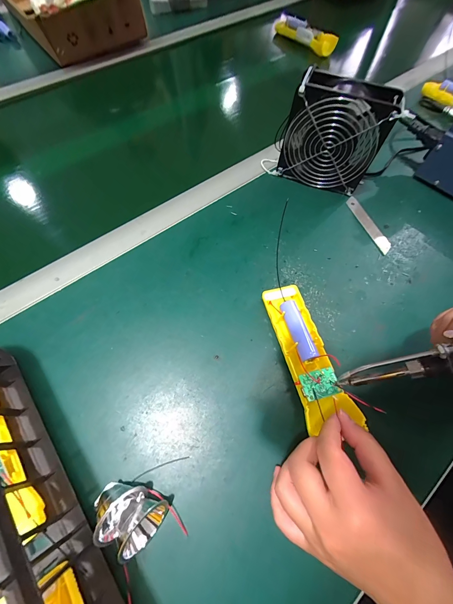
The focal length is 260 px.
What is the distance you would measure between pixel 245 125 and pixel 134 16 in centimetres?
70.9

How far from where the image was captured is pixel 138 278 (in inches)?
12.76

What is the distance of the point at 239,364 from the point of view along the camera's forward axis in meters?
0.282

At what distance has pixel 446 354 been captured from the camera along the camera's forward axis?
0.598ft

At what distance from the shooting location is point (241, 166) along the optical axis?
410mm

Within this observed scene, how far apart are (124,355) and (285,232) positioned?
261 millimetres

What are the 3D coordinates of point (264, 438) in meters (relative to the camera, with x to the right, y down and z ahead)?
(0.037, 0.132, 0.249)

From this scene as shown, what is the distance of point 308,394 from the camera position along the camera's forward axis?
0.242 metres

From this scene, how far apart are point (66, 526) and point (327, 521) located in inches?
8.05

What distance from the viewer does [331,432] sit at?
0.199 m

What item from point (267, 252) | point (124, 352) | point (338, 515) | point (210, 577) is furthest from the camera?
point (267, 252)

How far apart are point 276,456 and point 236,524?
0.064 m

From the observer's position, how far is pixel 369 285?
0.325 metres

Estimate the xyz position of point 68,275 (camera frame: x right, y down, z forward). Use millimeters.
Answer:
(-196, -33, 320)

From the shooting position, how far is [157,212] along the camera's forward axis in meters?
0.365

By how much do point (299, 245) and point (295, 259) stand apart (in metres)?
0.023

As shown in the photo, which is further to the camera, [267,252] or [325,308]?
[267,252]

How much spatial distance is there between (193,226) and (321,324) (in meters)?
0.211

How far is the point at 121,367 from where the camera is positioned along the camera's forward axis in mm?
277

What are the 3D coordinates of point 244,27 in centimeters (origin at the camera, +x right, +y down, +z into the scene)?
(5.6, -87.4, 82.1)

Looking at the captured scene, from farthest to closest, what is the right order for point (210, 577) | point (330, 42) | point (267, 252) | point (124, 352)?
point (330, 42), point (267, 252), point (124, 352), point (210, 577)

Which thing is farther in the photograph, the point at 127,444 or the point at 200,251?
the point at 200,251

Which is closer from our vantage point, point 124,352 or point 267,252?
point 124,352
